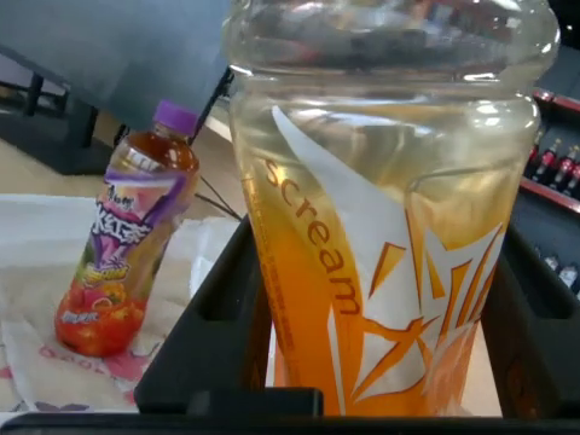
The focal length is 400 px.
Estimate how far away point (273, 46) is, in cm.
7.0
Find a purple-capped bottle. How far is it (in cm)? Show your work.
Location: (122, 266)
Opposite edges: (81, 354), (180, 107)
Size in the image = √((180 - 81)² + (354 - 107)²) = 266 px
True size ≈ 22.1 cm
Distance = focal length · true size / size in the image = 400 · 22.1 / 266 = 33.2 cm
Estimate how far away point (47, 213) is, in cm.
34.9
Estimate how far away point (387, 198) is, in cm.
7.1
